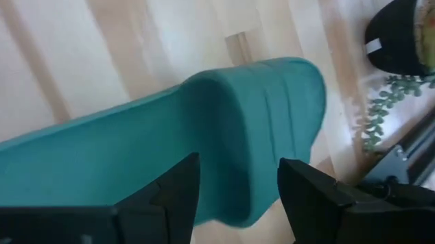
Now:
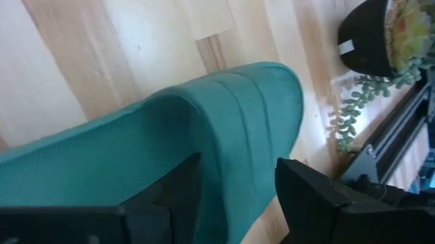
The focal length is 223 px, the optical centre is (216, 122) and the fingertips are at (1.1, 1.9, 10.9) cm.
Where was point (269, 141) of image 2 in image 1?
[292, 133]
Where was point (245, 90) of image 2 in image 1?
[272, 82]
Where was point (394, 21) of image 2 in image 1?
[425, 17]
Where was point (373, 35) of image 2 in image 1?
[402, 32]
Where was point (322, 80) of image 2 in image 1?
[348, 80]
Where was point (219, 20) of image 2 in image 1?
[246, 20]
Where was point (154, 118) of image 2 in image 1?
[187, 100]
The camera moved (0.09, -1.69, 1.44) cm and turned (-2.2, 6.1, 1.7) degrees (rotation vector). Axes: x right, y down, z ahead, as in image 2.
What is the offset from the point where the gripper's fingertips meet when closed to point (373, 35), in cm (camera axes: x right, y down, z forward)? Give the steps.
Match in image 1: (402, 32)
Lens distortion: small, but the point shifts too little to triangulate reliably
Estimated depth ~ 24.0 cm
Right of the camera ~ 17.2 cm
Down from the camera ~ -9.5 cm
Offset = (right, down, depth) - fingertips = (17.2, -9.5, 24.0) - (1.1, 1.9, 10.9) = (16.1, -11.4, 13.1) cm
Would the fingertips close on that exact spot? no
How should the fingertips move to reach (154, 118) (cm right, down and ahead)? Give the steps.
Match in image 1: (187, 100)
Lens distortion: small
Without the rotation = (187, 100) rotated by (2.2, -6.1, -1.7) degrees = (161, 92)
Parallax in y = 92 - 118 = -26 px
Pixels from centre = 92 - 122 = -30 px
Depth = (focal length * move down - pixels from centre * move ahead) / parallax = (223 * (-1.69) - (-30) * 1.44) / (-26) = (-376.87 - (-43.2)) / (-26) = -333.67 / (-26) = 12.8 cm
Right of the camera = (x - centre x) * depth / focal length = (154 - 216) * 12.8 / 223 = -3.6 cm
Down from the camera = (y - centre y) * depth / focal length = (118 - 122) * 12.8 / 223 = -0.2 cm
Offset = (right, down, depth) - fingertips = (-3.6, -0.2, 12.8) - (1.1, 1.9, 10.9) = (-4.7, -2.1, 1.9) cm
Would the fingertips close on that exact spot? no
